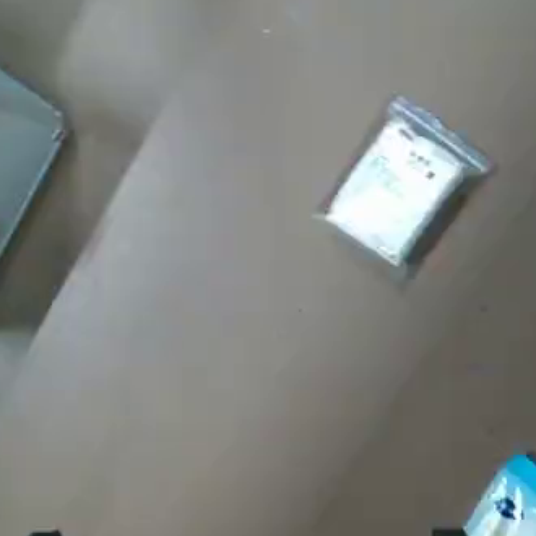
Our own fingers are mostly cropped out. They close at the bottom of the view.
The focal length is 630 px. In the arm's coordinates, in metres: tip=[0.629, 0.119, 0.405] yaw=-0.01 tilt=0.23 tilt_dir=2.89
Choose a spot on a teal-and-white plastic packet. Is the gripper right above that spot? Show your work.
Teal-and-white plastic packet: at (533, 531)
Where the gripper would land: (380, 349)
Gap right in the picture ≈ 0.126 m
Gap up in the picture ≈ -0.148 m
Picture right, in the arm's axes = (cos(yaw), sin(yaw)) = (cos(-0.01), sin(-0.01)) = (1.000, -0.010)
Picture up, in the arm's axes = (-sin(yaw), cos(yaw)) = (0.010, 1.000)
Move = gap right × picture right + gap up × picture up = 0.126 × (1.000, -0.010) + (-0.148) × (0.010, 1.000) = (0.125, -0.149) m
New position = tip + move = (0.629, 0.119) + (0.125, -0.149) = (0.754, -0.030) m
Length of the move = √(0.125² + (-0.149)²) = 0.194 m
Lined up (within 0.02 m)? 0.194 ≥ 0.02, so no
